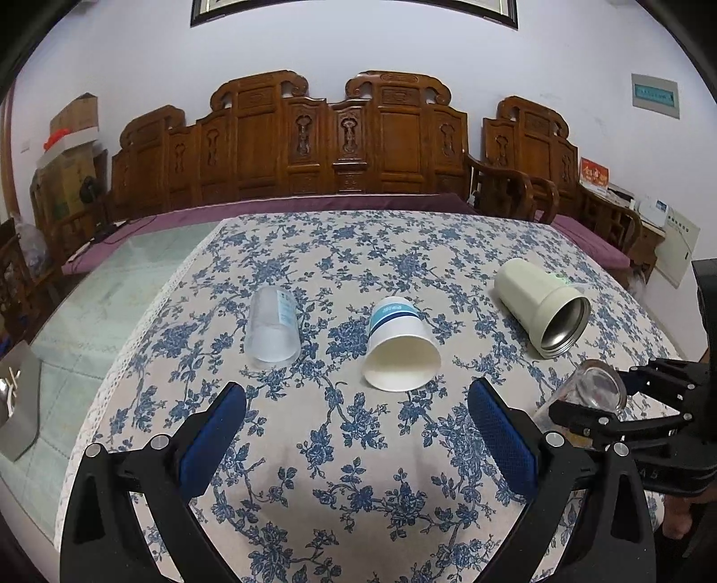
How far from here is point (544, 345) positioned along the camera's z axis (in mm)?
287

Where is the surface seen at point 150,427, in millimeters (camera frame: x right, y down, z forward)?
(-211, 125, 200)

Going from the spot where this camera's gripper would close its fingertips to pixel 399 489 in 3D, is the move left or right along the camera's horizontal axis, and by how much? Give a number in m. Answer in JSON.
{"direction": "right", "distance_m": 0.032}

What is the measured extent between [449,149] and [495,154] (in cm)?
27.7

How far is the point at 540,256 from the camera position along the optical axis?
0.52m

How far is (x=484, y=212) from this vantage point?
40.12 inches

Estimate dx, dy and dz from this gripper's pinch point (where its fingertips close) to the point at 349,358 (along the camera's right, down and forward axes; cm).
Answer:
(-0.9, 2.3, 16.2)

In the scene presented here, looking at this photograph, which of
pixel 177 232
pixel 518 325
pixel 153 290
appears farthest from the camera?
pixel 177 232

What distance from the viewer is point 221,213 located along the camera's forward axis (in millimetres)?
1064

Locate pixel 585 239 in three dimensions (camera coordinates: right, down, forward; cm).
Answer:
(102.0, -29.4, 89.8)

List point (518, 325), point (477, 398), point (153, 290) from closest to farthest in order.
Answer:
point (477, 398) < point (518, 325) < point (153, 290)

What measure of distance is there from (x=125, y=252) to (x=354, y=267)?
66.0 cm

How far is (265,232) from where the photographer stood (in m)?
0.56

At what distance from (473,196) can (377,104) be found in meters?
0.64

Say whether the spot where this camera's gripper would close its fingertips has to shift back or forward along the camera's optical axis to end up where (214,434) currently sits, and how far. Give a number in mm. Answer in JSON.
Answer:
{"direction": "back", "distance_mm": 52}

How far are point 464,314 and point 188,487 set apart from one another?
0.36m

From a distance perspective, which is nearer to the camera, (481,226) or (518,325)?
(518,325)

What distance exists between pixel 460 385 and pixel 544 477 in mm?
223

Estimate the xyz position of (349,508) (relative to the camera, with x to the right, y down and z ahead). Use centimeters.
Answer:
(-0.6, 15.3, 16.7)

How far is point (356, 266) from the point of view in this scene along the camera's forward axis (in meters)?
0.45

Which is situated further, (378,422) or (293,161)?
(293,161)

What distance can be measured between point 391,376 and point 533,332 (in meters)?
0.18

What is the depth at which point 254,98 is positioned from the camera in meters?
1.01

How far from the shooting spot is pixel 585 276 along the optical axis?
0.46m

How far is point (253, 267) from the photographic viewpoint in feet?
1.46

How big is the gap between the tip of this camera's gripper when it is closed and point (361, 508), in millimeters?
124

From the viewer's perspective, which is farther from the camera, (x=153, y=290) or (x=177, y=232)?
(x=177, y=232)
